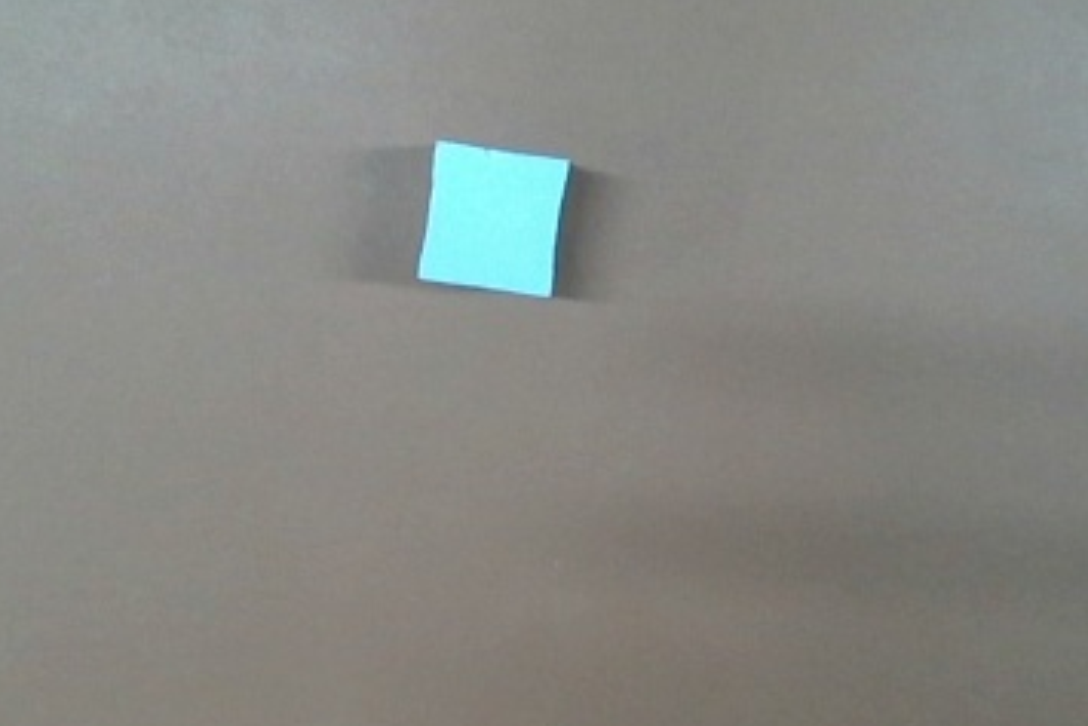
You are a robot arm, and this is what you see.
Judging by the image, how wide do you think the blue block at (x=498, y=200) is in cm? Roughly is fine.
6 cm
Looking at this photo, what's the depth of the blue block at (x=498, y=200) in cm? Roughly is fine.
52 cm
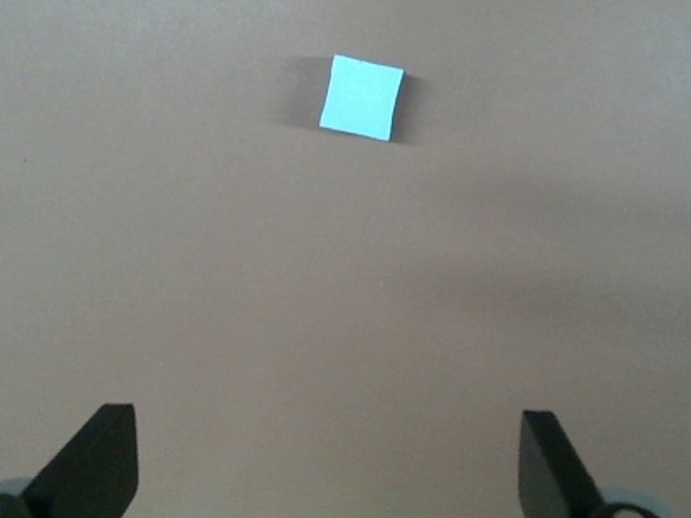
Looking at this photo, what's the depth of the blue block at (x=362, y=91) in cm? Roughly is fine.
54 cm
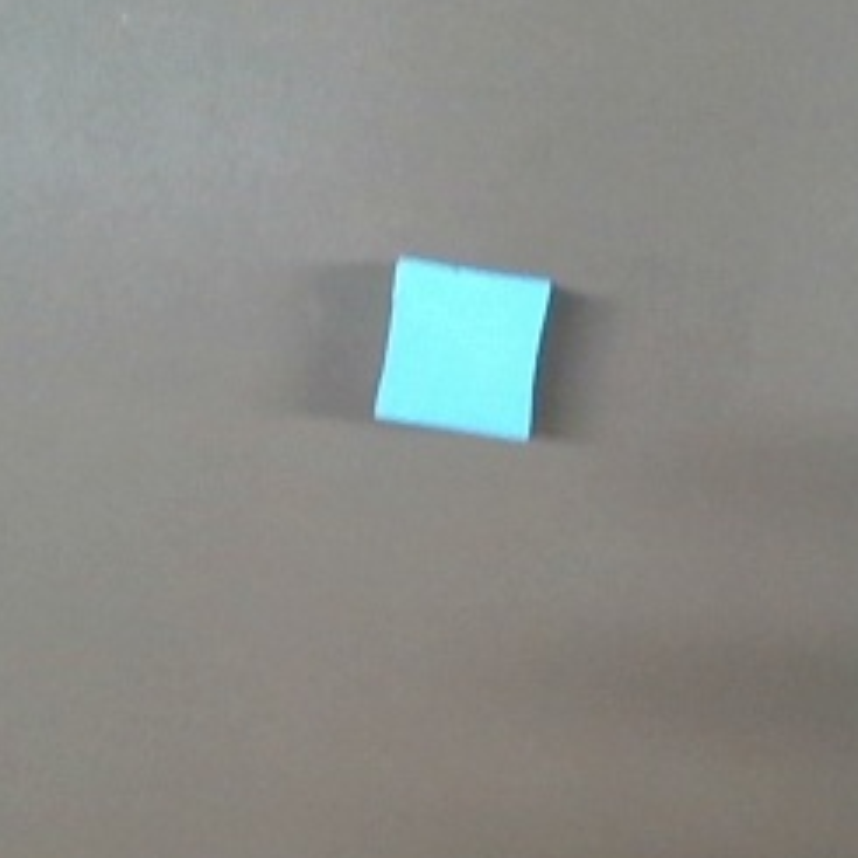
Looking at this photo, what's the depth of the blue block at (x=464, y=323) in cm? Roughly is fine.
51 cm
